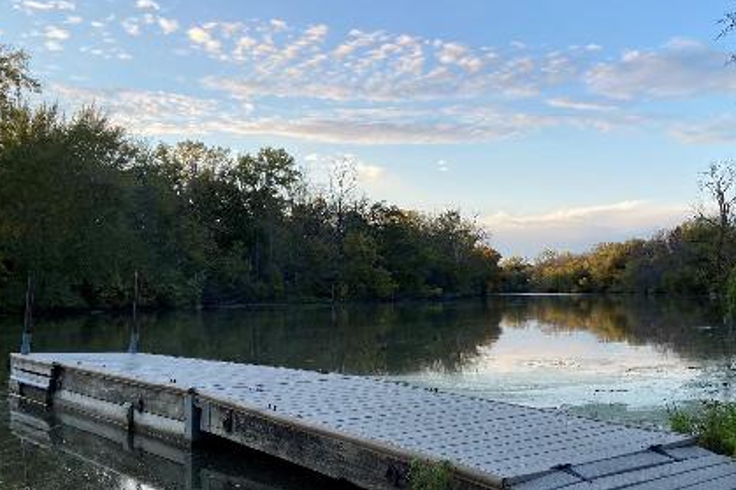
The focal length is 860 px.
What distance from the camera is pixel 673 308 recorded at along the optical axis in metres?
51.9

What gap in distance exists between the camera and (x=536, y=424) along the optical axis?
327 inches

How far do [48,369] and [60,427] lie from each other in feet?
7.37

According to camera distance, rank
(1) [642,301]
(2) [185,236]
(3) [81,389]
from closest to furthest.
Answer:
(3) [81,389] → (2) [185,236] → (1) [642,301]

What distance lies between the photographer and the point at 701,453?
722 cm

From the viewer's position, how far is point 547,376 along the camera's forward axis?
1691 centimetres

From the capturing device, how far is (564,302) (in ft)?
222

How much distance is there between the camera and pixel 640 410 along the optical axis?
1216 centimetres

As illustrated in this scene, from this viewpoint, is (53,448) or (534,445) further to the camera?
(53,448)

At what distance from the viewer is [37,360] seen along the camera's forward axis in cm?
1473

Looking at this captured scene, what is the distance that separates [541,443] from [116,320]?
112 ft

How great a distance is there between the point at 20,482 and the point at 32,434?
2963 millimetres

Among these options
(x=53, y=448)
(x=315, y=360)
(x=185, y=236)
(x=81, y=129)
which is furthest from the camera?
(x=185, y=236)

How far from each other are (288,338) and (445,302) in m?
43.8

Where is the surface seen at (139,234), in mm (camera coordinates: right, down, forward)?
(-13089, -590, 49352)

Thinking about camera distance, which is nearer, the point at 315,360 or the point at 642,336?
the point at 315,360

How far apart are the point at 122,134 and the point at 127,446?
39.4 meters

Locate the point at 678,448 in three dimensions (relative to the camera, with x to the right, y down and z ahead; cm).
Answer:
(266, 175, 731)

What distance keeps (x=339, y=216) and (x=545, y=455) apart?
223 ft

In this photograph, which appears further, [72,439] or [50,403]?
[50,403]

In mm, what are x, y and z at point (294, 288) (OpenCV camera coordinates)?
(-5506, 3291, 64087)

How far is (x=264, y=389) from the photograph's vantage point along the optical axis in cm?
1081

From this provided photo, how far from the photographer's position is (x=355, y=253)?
7073 cm
